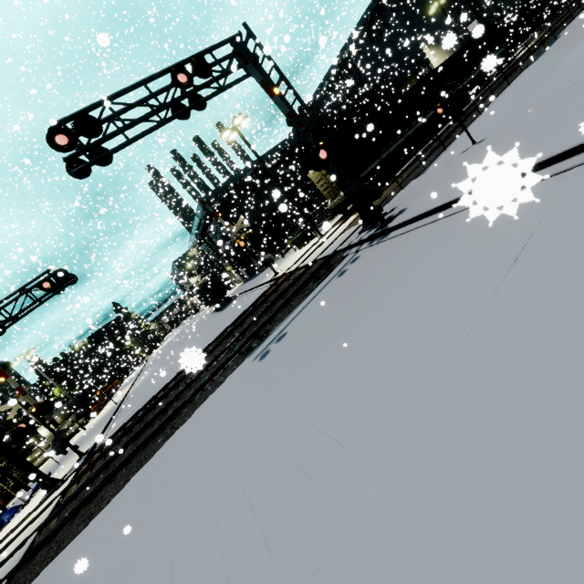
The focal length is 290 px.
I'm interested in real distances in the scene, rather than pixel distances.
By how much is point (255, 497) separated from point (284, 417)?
145cm

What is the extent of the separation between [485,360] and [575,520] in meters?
1.69

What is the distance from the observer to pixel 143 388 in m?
25.8

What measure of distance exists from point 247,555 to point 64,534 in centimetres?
876

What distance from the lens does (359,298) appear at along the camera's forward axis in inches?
301

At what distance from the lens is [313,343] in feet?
24.3

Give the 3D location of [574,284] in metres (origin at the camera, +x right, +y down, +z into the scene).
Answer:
(3.29, -0.09, 3.41)

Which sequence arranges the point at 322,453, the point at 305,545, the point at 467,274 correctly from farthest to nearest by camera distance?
the point at 467,274
the point at 322,453
the point at 305,545

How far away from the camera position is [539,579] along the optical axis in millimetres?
1836

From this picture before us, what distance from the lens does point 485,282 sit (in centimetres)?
458

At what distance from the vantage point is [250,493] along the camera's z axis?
174 inches

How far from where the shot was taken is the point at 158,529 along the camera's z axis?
214 inches

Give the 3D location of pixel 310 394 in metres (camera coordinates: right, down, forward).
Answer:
(0.35, 1.93, 5.50)

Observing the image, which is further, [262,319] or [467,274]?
[262,319]

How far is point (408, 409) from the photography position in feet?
11.9

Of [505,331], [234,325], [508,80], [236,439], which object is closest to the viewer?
[505,331]

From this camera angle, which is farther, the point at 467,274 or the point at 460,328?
the point at 467,274

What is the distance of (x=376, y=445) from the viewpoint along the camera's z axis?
352 centimetres

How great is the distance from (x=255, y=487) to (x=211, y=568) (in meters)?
1.02

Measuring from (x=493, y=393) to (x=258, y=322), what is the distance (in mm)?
11142

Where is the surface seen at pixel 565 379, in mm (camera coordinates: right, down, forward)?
(2488, 793, 2658)

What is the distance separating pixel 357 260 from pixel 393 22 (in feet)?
136
